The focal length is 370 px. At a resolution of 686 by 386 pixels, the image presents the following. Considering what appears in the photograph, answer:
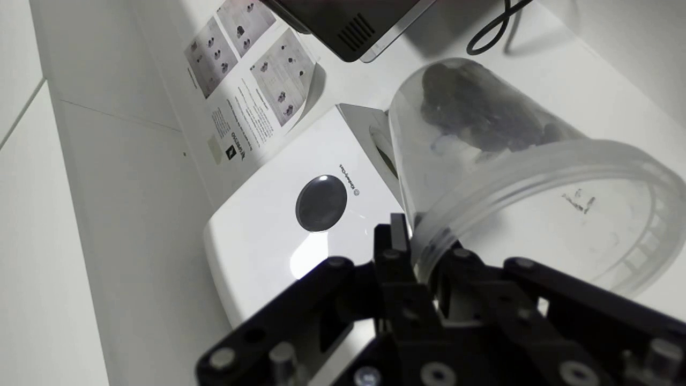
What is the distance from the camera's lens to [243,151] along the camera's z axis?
765 millimetres

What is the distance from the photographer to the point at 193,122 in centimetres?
85.9

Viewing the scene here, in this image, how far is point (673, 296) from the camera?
0.391 metres

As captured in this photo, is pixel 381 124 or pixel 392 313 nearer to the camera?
pixel 392 313

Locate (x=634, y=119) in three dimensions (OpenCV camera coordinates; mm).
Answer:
(348, -86, 430)

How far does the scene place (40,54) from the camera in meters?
0.669

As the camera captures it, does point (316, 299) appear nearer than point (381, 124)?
Yes

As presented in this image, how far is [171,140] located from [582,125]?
0.762 m

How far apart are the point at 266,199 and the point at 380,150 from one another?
0.182 m

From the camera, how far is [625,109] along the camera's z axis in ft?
1.431

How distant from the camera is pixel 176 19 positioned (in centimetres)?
95.1

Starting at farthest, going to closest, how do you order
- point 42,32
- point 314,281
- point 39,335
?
point 42,32 → point 39,335 → point 314,281

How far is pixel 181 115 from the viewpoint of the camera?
2.894ft

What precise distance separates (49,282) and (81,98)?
34.0 centimetres

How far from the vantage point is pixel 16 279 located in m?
0.595

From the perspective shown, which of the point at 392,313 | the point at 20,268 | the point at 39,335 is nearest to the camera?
the point at 392,313

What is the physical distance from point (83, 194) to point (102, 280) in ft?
0.481

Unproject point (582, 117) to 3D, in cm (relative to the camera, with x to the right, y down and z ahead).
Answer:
(30.6, -9.4, 45.9)

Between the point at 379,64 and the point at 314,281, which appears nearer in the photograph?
the point at 314,281

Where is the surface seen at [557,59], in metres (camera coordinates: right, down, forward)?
(0.288, -0.174, 0.480)

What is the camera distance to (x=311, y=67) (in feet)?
2.293

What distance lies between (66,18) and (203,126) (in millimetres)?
356

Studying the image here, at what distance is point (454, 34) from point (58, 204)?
65.4 cm
